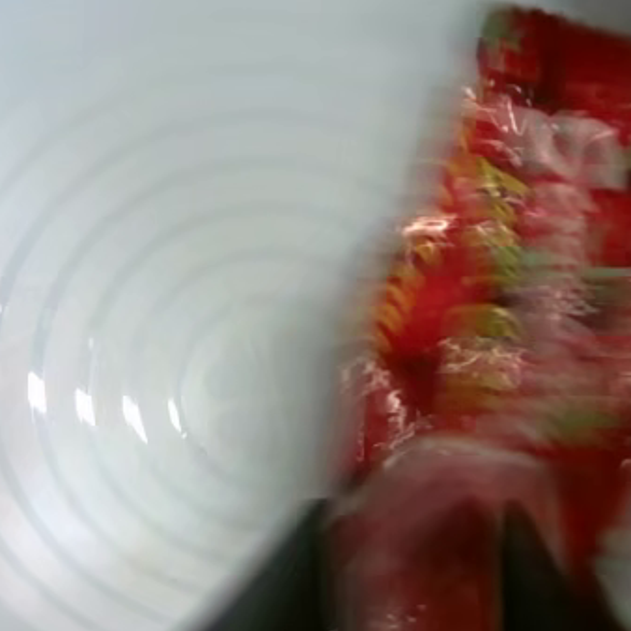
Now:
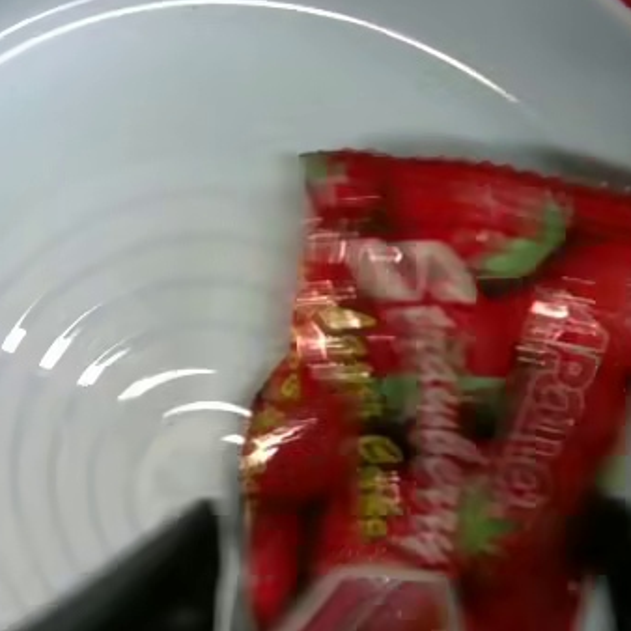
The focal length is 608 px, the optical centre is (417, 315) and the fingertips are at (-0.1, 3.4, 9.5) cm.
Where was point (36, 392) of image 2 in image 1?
[56, 300]
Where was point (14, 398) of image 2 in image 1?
[29, 309]
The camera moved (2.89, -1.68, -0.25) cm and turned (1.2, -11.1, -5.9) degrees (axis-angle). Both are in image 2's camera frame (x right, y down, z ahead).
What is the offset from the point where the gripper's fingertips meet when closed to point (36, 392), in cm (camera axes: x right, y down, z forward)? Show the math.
Same point in image 1: (56, 300)
Lens distortion: small
Without the rotation = (56, 300) rotated by (-1.2, 11.1, 5.9) degrees = (203, 285)
Parallax in x = 203 - 36 = 167 px
Pixels from centre = 203 - 417 = -214 px
Depth = (focal length * move right - pixels from centre * move ahead) / parallax = (608 * 2.89 - (-214) * (-0.25)) / 167 = (1757.12 - 53.5) / 167 = 1703.62 / 167 = 10.2 cm
Right of the camera = (x - centre x) * depth / focal length = (36 - 417) * 10.2 / 608 = -6.4 cm
Down from the camera = (y - centre y) * depth / focal length = (392 - 315) * 10.2 / 608 = 1.3 cm
Offset = (right, down, depth) - fingertips = (-6.4, 1.3, 10.2) - (-0.1, 3.4, 9.5) = (-6.3, -2.1, 0.7) cm
Would the fingertips close on that exact spot? no
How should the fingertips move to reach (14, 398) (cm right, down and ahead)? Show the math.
Same point in image 1: (29, 309)
Lens distortion: small
Without the rotation = (29, 309) rotated by (-1.2, 11.1, 5.9) degrees = (180, 291)
Parallax in x = 180 - 14 = 166 px
Pixels from centre = 180 - 417 = -237 px
Depth = (focal length * move right - pixels from centre * move ahead) / parallax = (608 * 2.89 - (-237) * (-0.25)) / 166 = (1757.12 - 59.25) / 166 = 1697.87 / 166 = 10.2 cm
Right of the camera = (x - centre x) * depth / focal length = (14 - 417) * 10.2 / 608 = -6.8 cm
Down from the camera = (y - centre y) * depth / focal length = (398 - 315) * 10.2 / 608 = 1.4 cm
Offset = (right, down, depth) - fingertips = (-6.8, 1.4, 10.2) - (-0.1, 3.4, 9.5) = (-6.7, -2.0, 0.7) cm
Would the fingertips close on that exact spot? no
